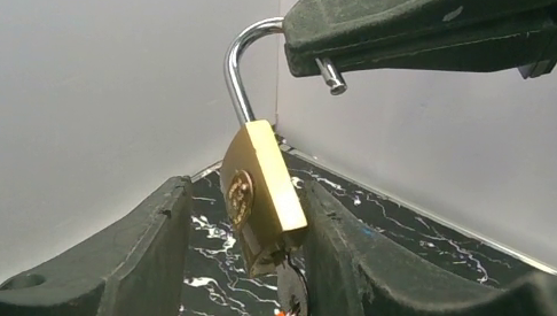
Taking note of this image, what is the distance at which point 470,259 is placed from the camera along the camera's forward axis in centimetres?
68.7

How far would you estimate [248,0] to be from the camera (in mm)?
810

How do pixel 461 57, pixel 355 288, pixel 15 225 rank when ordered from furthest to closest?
pixel 15 225, pixel 461 57, pixel 355 288

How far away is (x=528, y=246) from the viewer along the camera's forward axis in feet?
2.341

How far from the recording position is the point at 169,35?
71.1 centimetres

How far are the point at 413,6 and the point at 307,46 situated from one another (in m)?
0.029

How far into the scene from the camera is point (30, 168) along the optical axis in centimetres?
61.3

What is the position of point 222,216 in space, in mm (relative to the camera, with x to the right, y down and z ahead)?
(-85, 87, 750)

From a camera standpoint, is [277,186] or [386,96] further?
[386,96]

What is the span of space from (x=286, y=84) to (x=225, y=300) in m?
0.464

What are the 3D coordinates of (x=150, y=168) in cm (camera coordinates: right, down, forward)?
(-20.2, 1.6, 77.1)

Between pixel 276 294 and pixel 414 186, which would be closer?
pixel 276 294

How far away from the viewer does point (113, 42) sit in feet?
2.115

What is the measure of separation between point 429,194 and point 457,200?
0.151 ft

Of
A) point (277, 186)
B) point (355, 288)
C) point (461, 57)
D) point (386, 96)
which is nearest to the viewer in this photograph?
point (355, 288)

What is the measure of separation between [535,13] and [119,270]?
0.136 meters

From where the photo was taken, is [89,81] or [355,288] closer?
[355,288]

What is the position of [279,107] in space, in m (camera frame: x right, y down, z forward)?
(0.000, -0.101, 0.981)

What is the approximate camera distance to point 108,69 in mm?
652

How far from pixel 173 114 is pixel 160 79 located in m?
0.065

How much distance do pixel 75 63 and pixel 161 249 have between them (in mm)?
580

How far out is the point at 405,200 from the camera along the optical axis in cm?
80.3

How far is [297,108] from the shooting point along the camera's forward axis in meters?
0.949
